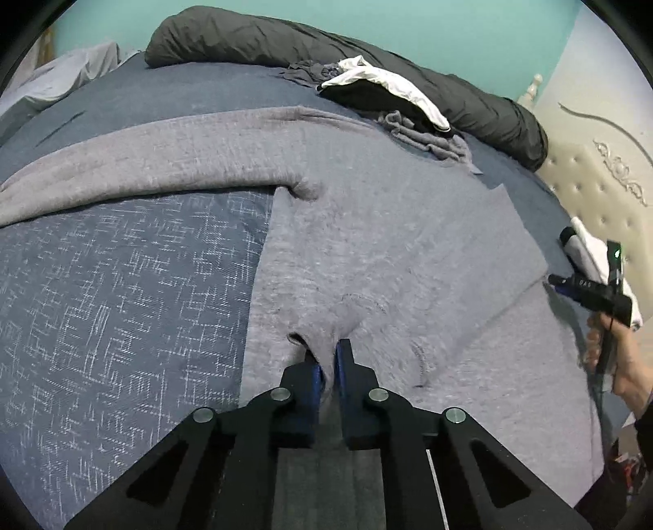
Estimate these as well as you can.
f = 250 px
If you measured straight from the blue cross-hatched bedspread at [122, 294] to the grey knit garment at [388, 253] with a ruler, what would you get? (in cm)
That's roughly 21.7 centimetres.
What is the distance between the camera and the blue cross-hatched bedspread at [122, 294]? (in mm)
Maybe 130 millimetres.
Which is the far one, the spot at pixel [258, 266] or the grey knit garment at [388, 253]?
The grey knit garment at [388, 253] lies farther out.
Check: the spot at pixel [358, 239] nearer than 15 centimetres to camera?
no
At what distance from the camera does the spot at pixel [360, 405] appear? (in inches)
Roughly 3.1 inches from the viewpoint.
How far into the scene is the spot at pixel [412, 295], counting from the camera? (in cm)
Around 20.0 centimetres.
